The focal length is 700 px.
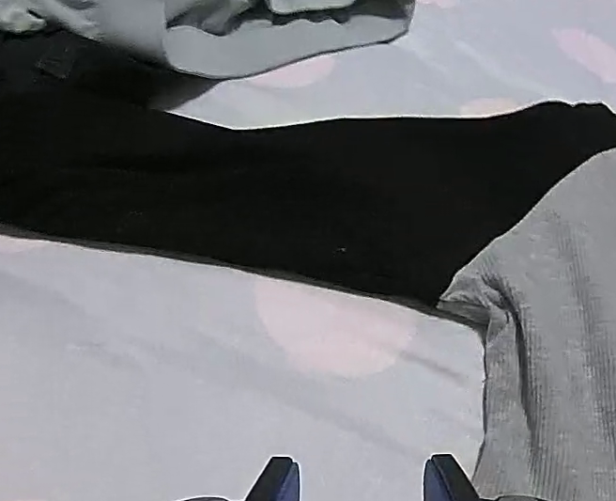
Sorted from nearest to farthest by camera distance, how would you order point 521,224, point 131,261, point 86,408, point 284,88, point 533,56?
point 86,408 < point 131,261 < point 521,224 < point 284,88 < point 533,56

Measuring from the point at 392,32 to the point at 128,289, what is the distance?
10.16 inches

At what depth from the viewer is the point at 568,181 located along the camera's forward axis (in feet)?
1.182

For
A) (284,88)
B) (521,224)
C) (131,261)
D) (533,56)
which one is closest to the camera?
(131,261)

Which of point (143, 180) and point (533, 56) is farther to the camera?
point (533, 56)

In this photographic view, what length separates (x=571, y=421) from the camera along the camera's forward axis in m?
0.260

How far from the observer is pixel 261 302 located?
0.279 meters

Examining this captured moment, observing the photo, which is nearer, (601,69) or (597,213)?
(597,213)

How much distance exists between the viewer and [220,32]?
15.42 inches

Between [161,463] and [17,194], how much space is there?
0.439ft

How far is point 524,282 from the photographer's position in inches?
11.97

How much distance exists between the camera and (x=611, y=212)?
0.356m

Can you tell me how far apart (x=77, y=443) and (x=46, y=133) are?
0.486 ft

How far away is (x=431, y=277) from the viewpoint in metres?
0.297

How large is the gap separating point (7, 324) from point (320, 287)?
127 millimetres

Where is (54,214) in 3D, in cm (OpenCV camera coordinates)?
(-10.6, -1.6, 28.4)

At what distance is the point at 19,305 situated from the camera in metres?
0.257

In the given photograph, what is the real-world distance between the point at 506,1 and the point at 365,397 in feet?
1.280

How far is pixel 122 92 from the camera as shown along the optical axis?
1.093 feet

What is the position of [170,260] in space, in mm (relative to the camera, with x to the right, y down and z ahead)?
(-56, 4, 285)

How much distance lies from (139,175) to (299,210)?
2.86 inches

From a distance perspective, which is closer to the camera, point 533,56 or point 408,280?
point 408,280

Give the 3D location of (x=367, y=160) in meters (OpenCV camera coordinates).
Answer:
(0.028, -0.044, 0.340)
